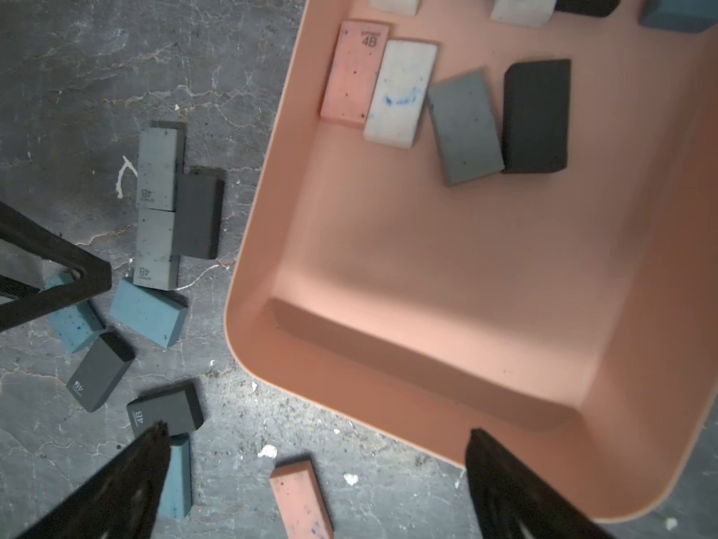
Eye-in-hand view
What is the distance between the camera and the spot at pixel (x=223, y=93) in inches? Answer in a sentence.

From where the picture was taken, the spot at pixel (x=223, y=93) is about 6.8 inches away.

How far away from the viewer does the spot at pixel (x=363, y=170) sit in inches? Answer in a sentence.

The depth of the spot at pixel (x=363, y=170) is 6.6 inches.

Distance of the spot at pixel (x=261, y=143) from the lens in inches? Answer in a sentence.

Relative to the camera, the spot at pixel (x=261, y=143) sits at a depth of 6.8 inches.

Tell me: the spot at pixel (x=392, y=396) or the spot at pixel (x=56, y=379), which is nearer the camera? Answer in a sentence.

Weighing the spot at pixel (x=392, y=396) against the spot at pixel (x=56, y=379) for camera distance, the nearer is the spot at pixel (x=392, y=396).

The spot at pixel (x=363, y=170) is how far from the spot at pixel (x=392, y=396) in inches? Answer in a sentence.

Between the spot at pixel (x=392, y=396) and the spot at pixel (x=363, y=170), the distance is 4.5 inches.

